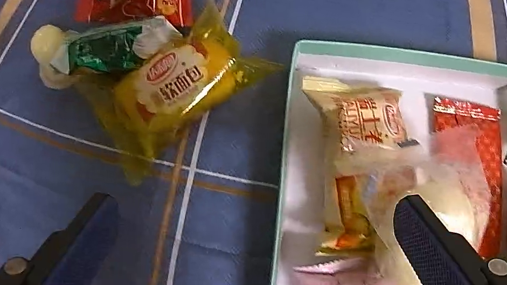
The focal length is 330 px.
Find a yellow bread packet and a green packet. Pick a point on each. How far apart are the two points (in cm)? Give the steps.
Yellow bread packet: pixel (195, 72), depth: about 17.3 cm
Green packet: pixel (120, 48), depth: about 17.6 cm
Difference across the image: about 4.7 cm
Depth difference = 17.6 - 17.3 = 0.3 cm
Straight-line distance = sqrt(difference across the image^2 + depth difference^2) = sqrt(4.7^2 + 0.3^2) = 4.7 cm
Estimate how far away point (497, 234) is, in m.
0.156
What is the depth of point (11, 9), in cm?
25.1
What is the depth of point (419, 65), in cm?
19.7
